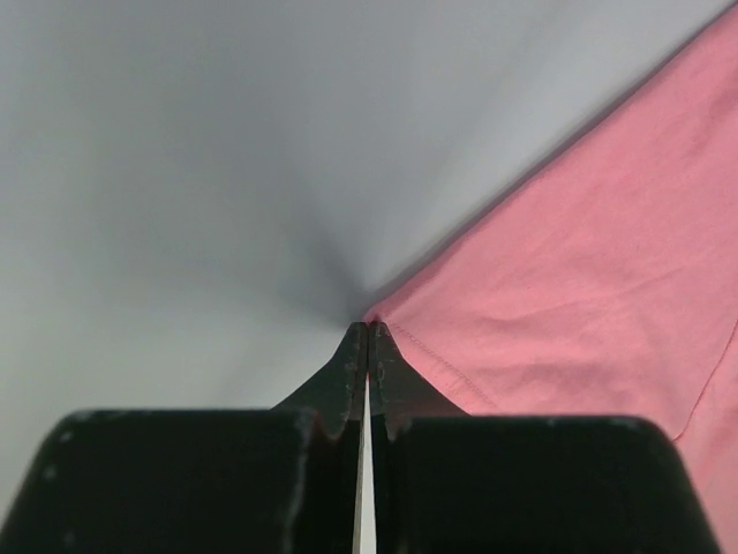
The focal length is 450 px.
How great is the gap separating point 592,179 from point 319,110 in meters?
0.091

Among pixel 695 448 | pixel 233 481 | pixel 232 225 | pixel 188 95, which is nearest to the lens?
pixel 233 481

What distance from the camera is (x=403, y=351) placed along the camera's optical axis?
0.169 metres

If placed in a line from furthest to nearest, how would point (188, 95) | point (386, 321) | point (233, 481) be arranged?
point (386, 321)
point (188, 95)
point (233, 481)

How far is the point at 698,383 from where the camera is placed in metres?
0.213

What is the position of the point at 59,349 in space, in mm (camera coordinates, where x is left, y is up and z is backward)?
(101, -24, -146)

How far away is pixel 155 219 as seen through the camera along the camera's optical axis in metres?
0.130

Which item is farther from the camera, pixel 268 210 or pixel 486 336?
pixel 486 336

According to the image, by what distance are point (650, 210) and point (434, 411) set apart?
0.126 meters

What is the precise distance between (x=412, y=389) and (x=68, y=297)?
0.367 feet

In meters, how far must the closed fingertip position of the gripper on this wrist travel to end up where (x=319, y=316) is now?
0.018

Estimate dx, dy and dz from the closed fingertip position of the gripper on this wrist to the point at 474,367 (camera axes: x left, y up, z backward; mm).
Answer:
(-43, -19, -30)

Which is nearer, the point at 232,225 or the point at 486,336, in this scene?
the point at 232,225

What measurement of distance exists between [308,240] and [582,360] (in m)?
0.128

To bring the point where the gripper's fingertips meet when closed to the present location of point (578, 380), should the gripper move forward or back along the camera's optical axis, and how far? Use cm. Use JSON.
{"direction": "forward", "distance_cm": 4.5}

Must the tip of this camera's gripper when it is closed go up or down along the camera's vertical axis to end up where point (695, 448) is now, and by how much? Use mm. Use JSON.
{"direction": "down", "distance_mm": 79}

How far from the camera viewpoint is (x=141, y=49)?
10.8cm

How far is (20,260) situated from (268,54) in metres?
0.092

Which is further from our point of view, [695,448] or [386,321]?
[695,448]

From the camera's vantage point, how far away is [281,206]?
5.30 inches

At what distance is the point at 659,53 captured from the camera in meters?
0.131

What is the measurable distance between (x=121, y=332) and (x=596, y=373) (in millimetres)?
188

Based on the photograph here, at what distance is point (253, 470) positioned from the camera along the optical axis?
3.2cm

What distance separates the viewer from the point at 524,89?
0.129 m

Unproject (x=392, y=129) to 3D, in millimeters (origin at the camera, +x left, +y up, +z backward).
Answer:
(-6, 41, -129)

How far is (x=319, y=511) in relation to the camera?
0.045 metres

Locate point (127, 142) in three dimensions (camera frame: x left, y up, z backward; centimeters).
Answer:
(6.4, 3.5, -11.8)
